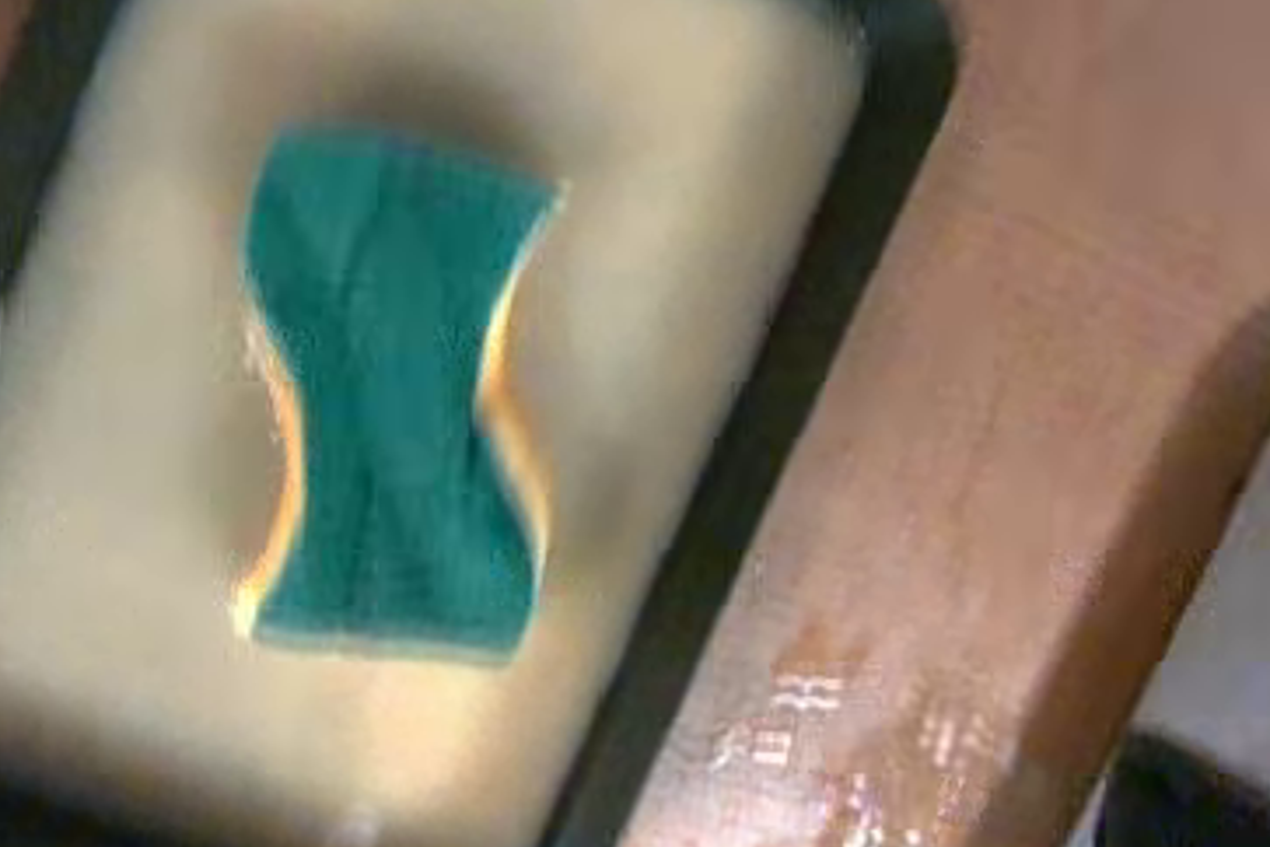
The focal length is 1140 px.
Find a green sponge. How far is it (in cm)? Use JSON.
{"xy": [386, 239], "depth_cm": 25.2}
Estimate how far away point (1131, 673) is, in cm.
32.0
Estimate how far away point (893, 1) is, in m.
0.26
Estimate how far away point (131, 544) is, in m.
0.28
